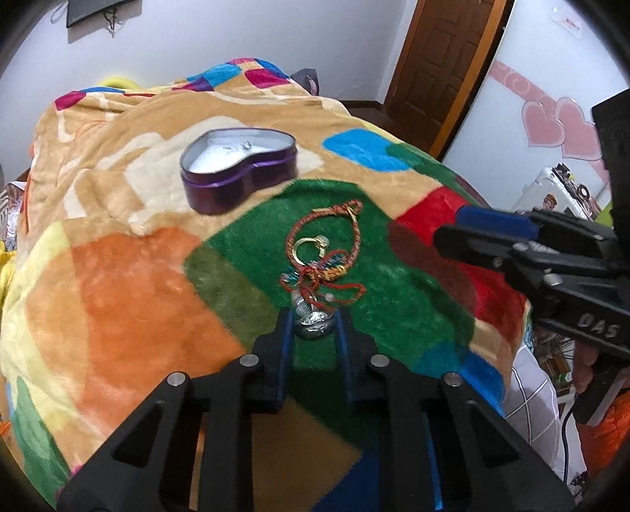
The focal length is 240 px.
**Question:** What's the depth of point <403, 193> in this frame?
[A] 13 in [B] 20 in [C] 5 in [D] 8 in
**Answer:** [D] 8 in

**Question:** Say how far point <154, 360> is from point <386, 104>.
[A] 20 in [B] 43 in [C] 92 in
**Answer:** [C] 92 in

**Question:** distance camera point <347, 281>
[A] 6 in [B] 3 in [C] 10 in [D] 18 in
**Answer:** [A] 6 in

